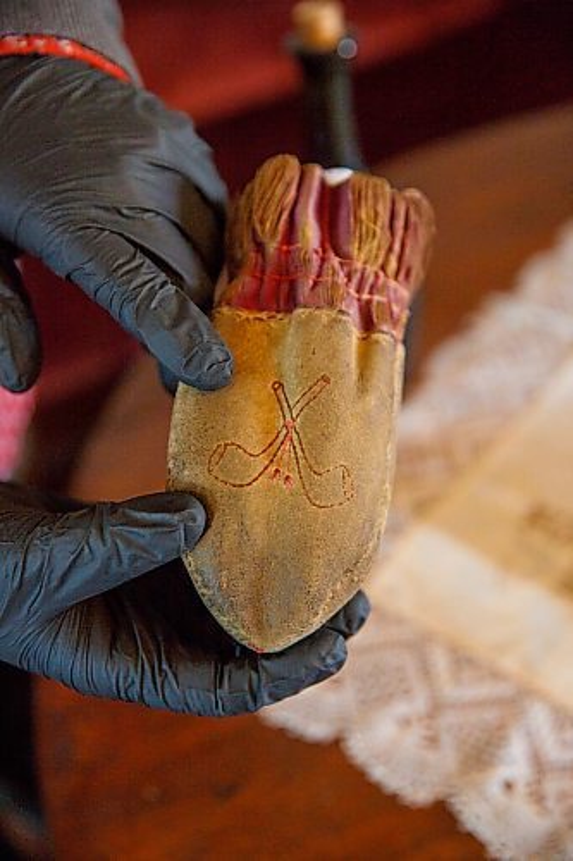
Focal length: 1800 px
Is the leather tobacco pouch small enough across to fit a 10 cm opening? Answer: Yep
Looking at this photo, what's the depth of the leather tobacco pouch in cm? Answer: 63.3 cm, roughly.
